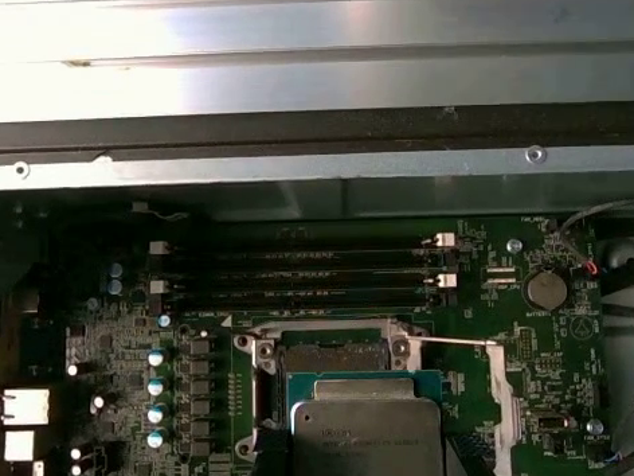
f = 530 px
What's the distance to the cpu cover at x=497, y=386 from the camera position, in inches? I'd estimate 10.8 in.
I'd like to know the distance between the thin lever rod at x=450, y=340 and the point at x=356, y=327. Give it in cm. I get 5.0 cm.
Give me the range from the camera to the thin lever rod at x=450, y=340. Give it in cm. Estimated at 27.8 cm.
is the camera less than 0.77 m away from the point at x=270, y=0 Yes.
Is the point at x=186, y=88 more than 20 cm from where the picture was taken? Yes.
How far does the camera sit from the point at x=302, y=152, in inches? Somewhere near 5.5 in.
